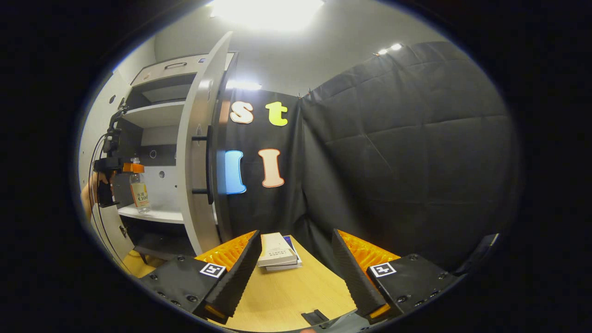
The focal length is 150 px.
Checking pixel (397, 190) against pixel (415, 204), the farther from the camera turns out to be pixel (397, 190).
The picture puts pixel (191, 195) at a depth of 189 millimeters.
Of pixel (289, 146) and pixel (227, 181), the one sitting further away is pixel (289, 146).
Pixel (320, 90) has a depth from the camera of 1068 millimeters.
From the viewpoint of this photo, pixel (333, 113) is 933 millimeters away.
